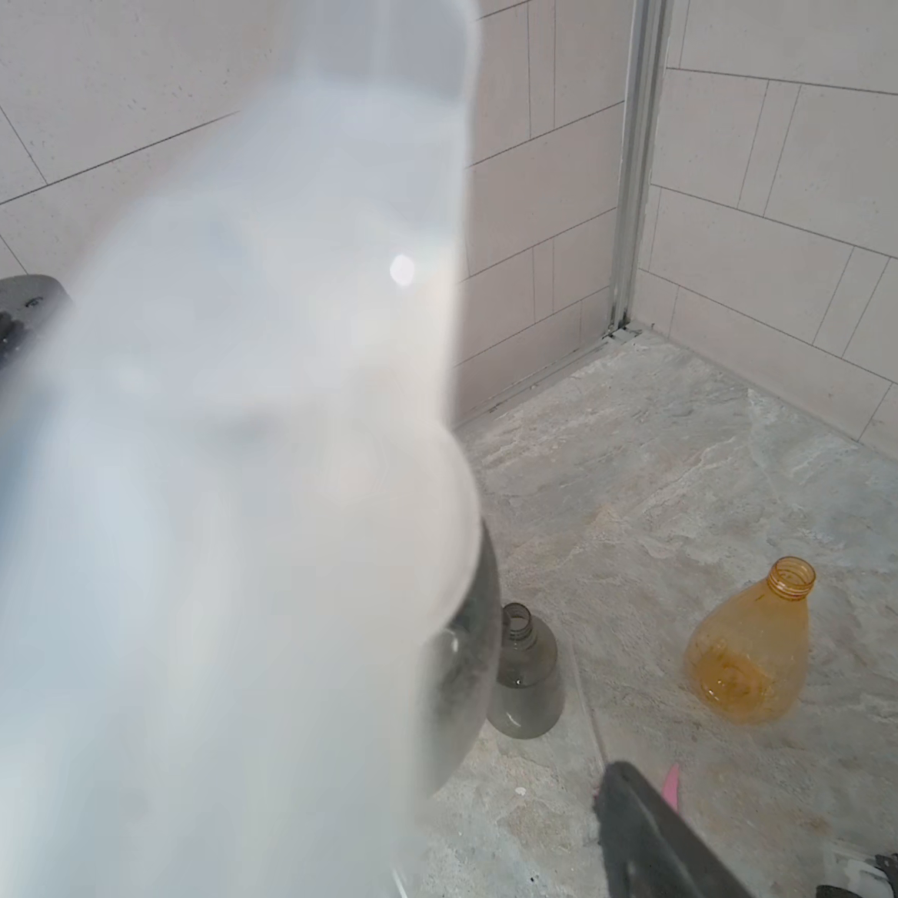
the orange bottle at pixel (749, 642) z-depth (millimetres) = 436
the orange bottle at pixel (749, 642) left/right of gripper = right
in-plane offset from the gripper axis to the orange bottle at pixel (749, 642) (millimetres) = 279 to the right, 214 down
